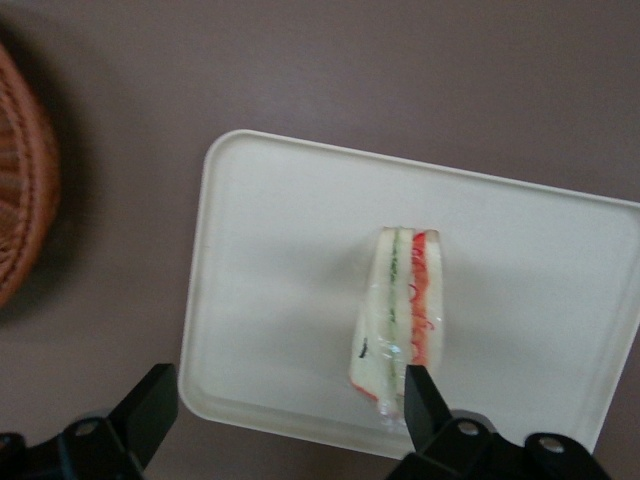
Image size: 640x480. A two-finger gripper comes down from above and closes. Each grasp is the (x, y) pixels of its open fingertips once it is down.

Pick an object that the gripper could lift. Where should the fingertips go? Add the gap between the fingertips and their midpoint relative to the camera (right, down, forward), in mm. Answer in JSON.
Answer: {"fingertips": [[346, 317], [450, 334]], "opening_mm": 90, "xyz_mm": [64, 69, 331]}

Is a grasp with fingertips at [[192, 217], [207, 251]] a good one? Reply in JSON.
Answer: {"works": false, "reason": "slips"}

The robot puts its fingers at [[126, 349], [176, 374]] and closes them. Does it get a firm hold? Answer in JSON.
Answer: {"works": false, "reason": "misses"}

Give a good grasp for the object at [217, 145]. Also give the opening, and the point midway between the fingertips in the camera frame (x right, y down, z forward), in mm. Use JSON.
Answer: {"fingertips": [[182, 241], [215, 258]], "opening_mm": 32, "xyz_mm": [-108, 4, 338]}

